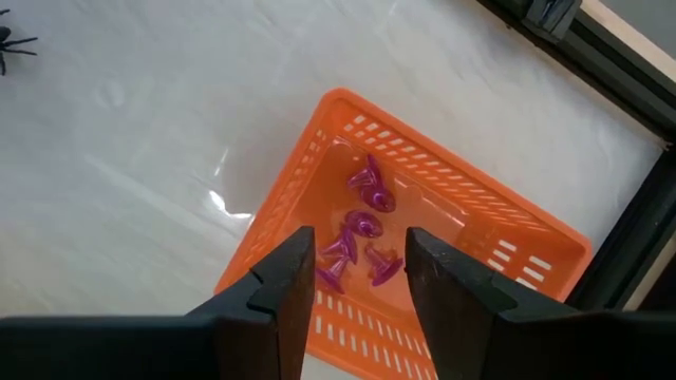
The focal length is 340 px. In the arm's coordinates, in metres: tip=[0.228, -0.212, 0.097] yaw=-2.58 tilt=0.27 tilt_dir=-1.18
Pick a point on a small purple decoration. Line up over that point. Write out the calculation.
Small purple decoration: at (364, 181)
Going straight down, the gripper lands at: (346, 203)
Error right in the image ≈ 0.012 m
Error up in the image ≈ 0.013 m
Image right, in the arm's axes = (cos(yaw), sin(yaw)) = (cos(-2.58), sin(-2.58)) = (-0.846, -0.533)
Image up, in the arm's axes = (-sin(yaw), cos(yaw)) = (0.533, -0.846)
Move = error right * image right + error up * image up = 0.012 * (-0.846, -0.533) + 0.013 * (0.533, -0.846) = (-0.003, -0.017) m
Goal = tip + move = (0.228, -0.212) + (-0.003, -0.017) = (0.225, -0.229) m
Distance to move = sqrt((-0.003)^2 + (-0.017)^2) = 0.017 m
Lined up to begin with (within 0.02 m)? 0.017 < 0.02, so yes
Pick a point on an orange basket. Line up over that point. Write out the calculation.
Orange basket: at (364, 337)
Going straight down, the gripper lands at: (346, 203)
Error right in the image ≈ 0.009 m
Error up in the image ≈ -0.072 m
Image right, in the arm's axes = (cos(yaw), sin(yaw)) = (cos(-2.58), sin(-2.58)) = (-0.846, -0.533)
Image up, in the arm's axes = (-sin(yaw), cos(yaw)) = (0.533, -0.846)
Move = error right * image right + error up * image up = 0.009 * (-0.846, -0.533) + (-0.072) * (0.533, -0.846) = (-0.046, 0.056) m
Goal = tip + move = (0.228, -0.212) + (-0.046, 0.056) = (0.182, -0.156) m
Distance to move = sqrt((-0.046)^2 + 0.056^2) = 0.072 m
Lined up to begin with (within 0.02 m)? 0.072 >= 0.02, so no
